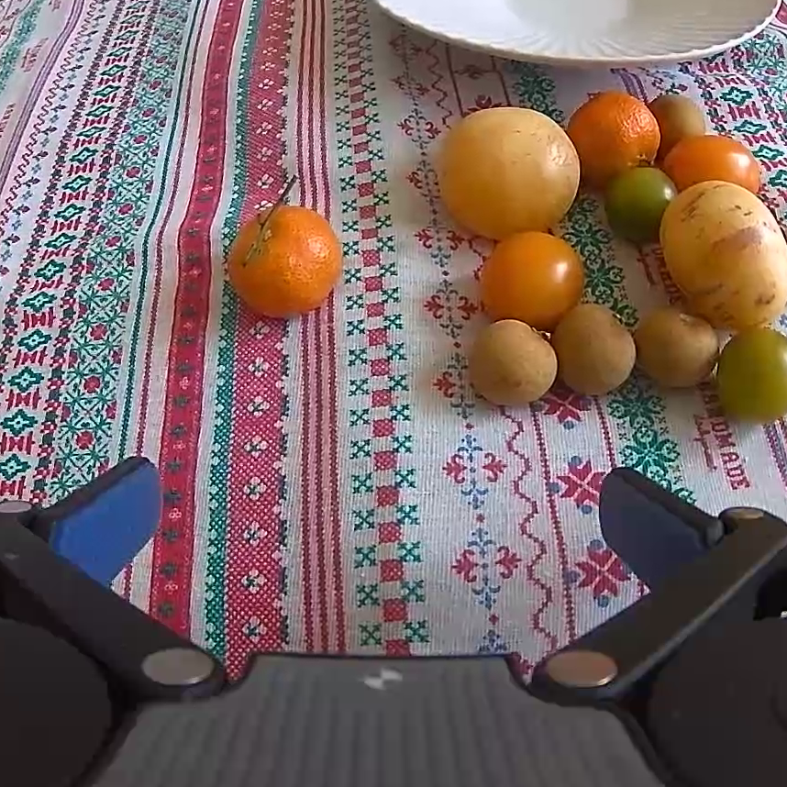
[request] Because of the orange tomato located at <530, 282>, which side of the frame is the risky lane, left or right?
[reply] right
[request] Which way should the camera pan to push the cloth located at <0, 306> further from the centre of the view, left or right?
[reply] right
[request] If the green tomato located at <759, 369> were nudged slightly to the left from the camera's view, would the green tomato located at <759, 369> and the orange tomato located at <530, 282> end up closer together or further apart?
[reply] closer together
[request] If you read the photo like a line of English text, does the cloth located at <0, 306> come before or after the middle?
[reply] before
